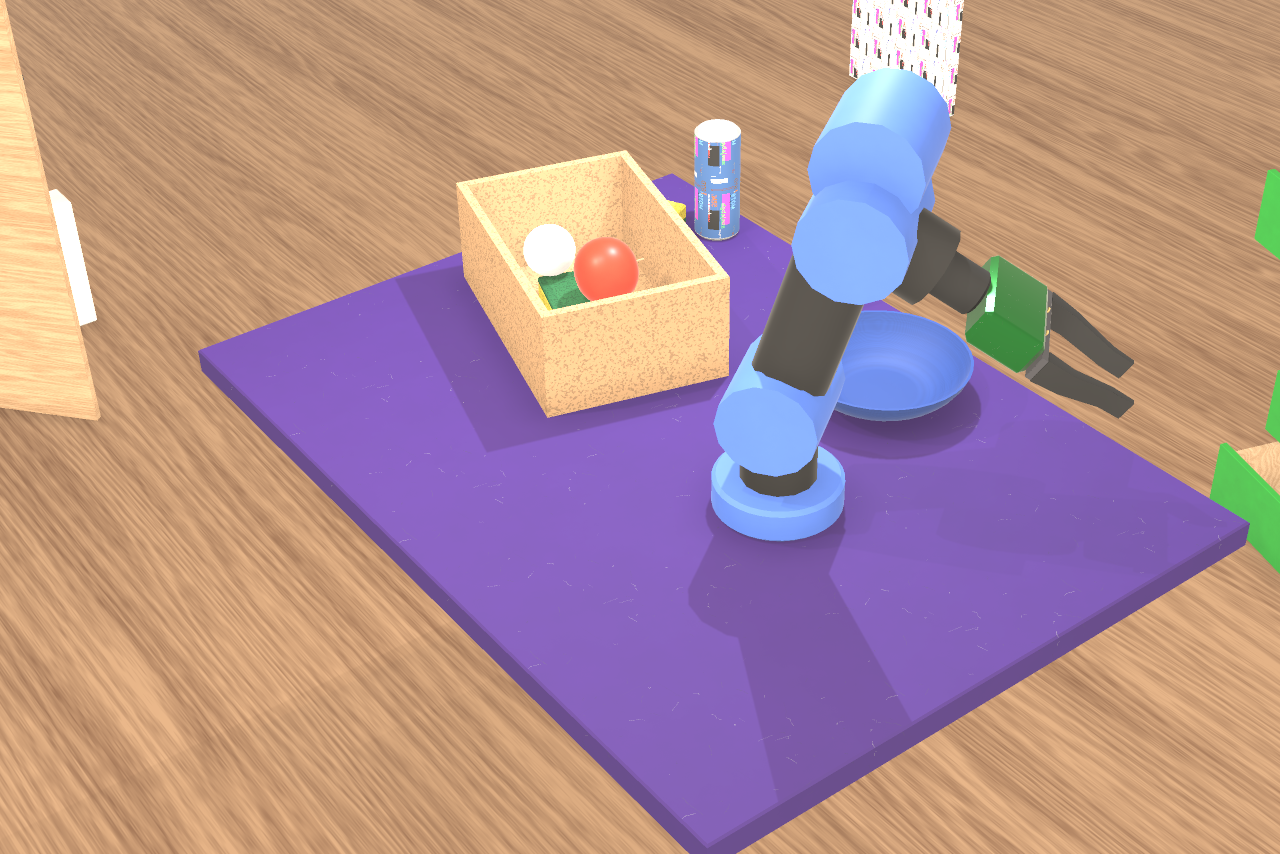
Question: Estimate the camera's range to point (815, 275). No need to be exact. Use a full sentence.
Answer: From the lens, point (815, 275) is about 1.5 metres away.

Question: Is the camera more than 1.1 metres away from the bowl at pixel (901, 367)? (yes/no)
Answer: Yes

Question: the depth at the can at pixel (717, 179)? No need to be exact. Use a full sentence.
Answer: The can at pixel (717, 179) appears at a camera distance of 2.1 metres.

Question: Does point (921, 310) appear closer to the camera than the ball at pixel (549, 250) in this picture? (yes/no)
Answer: No

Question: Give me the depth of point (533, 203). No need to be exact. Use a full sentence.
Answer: Along the camera's viewing axis, point (533, 203) is 2.1 metres out.

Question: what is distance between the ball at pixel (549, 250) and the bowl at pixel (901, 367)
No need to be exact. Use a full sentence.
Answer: A string stretched from the ball at pixel (549, 250) to the bowl at pixel (901, 367) would measure 0.4 metres.

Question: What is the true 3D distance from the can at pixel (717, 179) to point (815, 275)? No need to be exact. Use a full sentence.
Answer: A straight line from the can at pixel (717, 179) to point (815, 275) would be 0.6 metres long.

